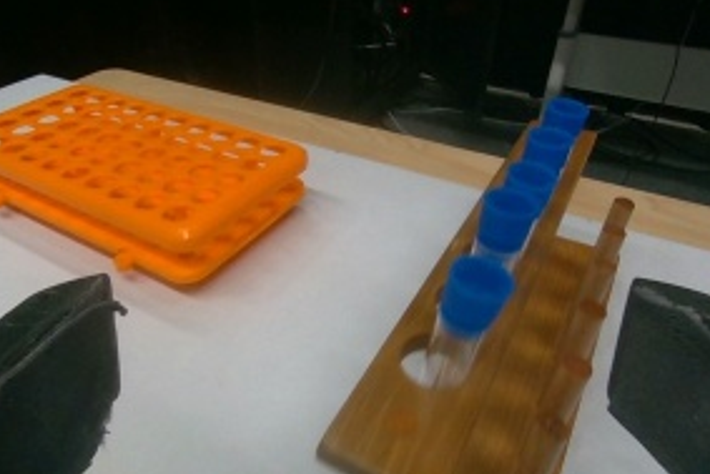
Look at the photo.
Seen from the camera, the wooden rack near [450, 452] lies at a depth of 14cm.
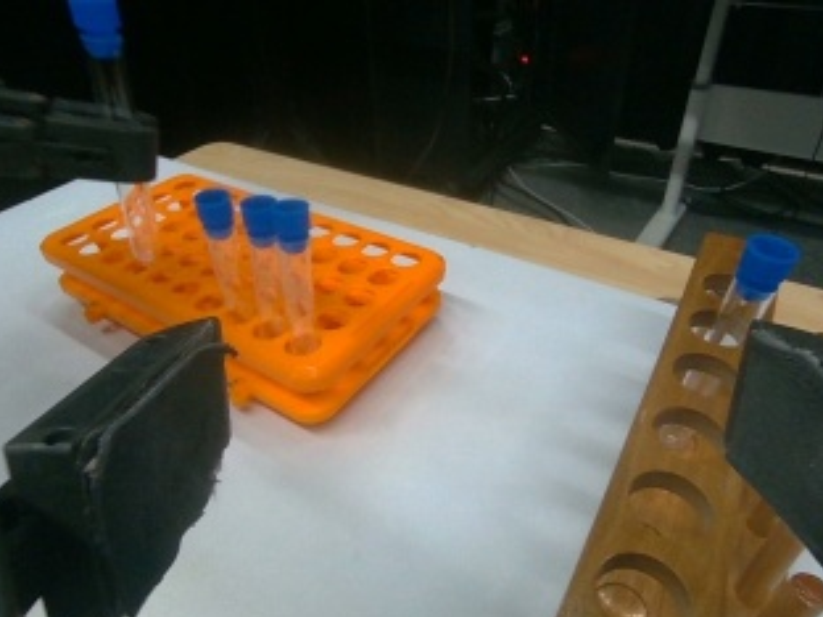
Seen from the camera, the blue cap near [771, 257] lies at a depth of 19cm.
